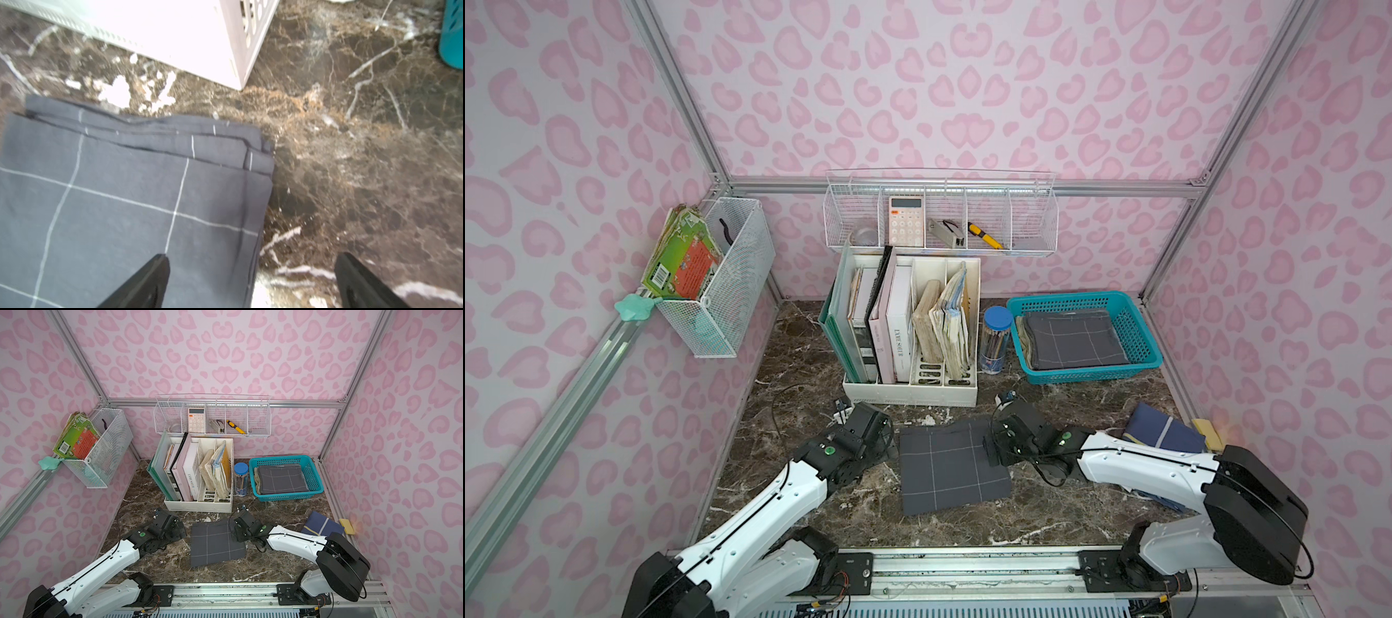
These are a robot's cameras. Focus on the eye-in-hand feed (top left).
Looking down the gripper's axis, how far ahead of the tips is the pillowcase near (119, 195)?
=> 0.067 meters
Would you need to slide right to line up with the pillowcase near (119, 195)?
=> No
